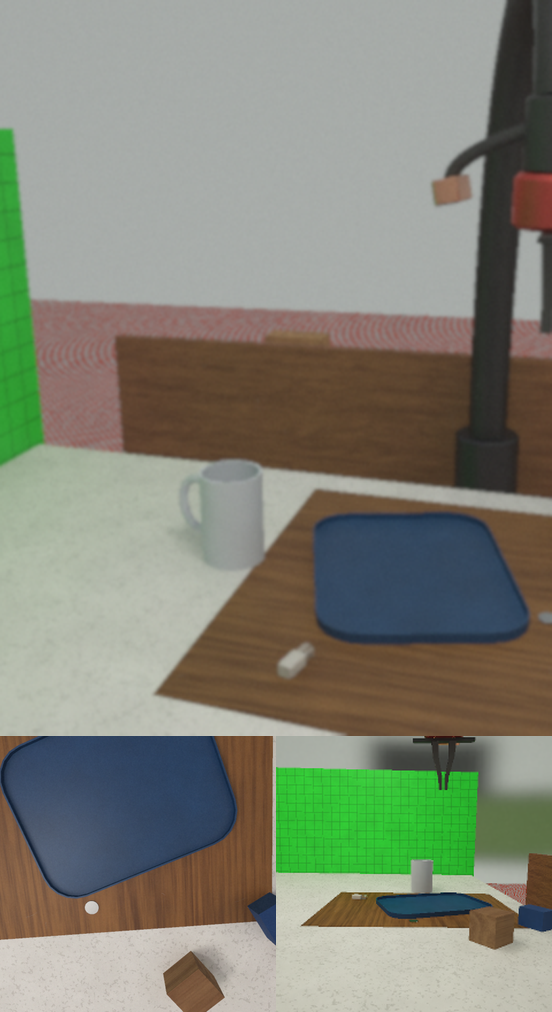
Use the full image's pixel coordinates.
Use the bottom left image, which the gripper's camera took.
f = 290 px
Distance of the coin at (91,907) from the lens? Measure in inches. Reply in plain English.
The coin at (91,907) sits about 15.0 inches away.
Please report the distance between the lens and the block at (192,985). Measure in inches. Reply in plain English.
It's roughly 13.8 inches from the lens.
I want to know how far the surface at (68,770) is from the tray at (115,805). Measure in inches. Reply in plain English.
Around 2.7 inches.
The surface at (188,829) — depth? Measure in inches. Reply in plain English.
Around 14.3 inches.
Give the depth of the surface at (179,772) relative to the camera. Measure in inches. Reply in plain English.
Roughly 13.8 inches.
